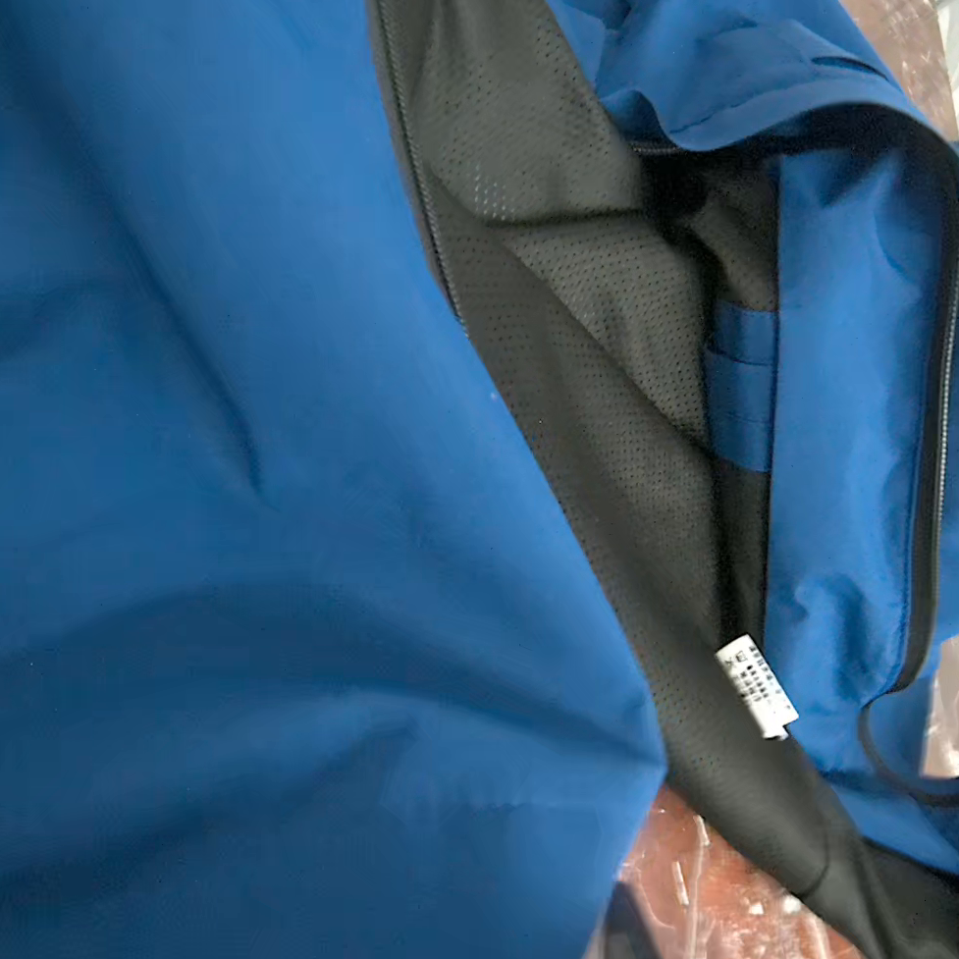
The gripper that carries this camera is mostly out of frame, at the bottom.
Horizontal and vertical move so the jaws point at the dark zipper teeth at 932,459? Use inches. Format: JSON Use signs: + is right and down.

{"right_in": 5.2, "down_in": -0.4}

Tell me whether the jaws would still fall short of the small white label at 750,672 once pushed 3.8 inches along their axis. Format: JSON

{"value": true}

How far is the dark zipper teeth at 932,459 from me, looking through this camera? Use inches. Format: JSON

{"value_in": 9.0}

I'm aiming for the small white label at 750,672: left or right from here? Format: JSON

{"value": "right"}

